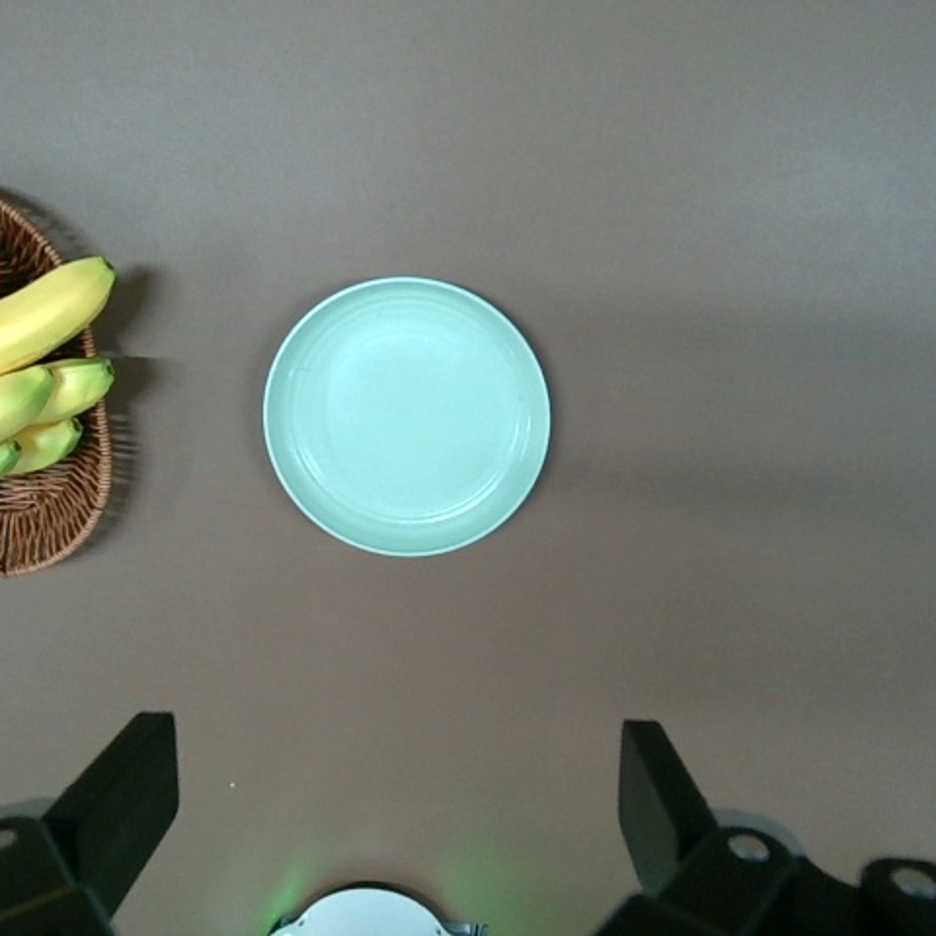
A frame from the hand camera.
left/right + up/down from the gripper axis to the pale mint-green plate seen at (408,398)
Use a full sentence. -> To line the gripper up with the pale mint-green plate seen at (408,398) in its own frame, it should move 1 in to the left and 3 in up.
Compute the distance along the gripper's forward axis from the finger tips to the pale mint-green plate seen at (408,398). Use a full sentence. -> Projected onto the approach axis, the distance from the fingertips to the pale mint-green plate seen at (408,398) comes to 15 in.
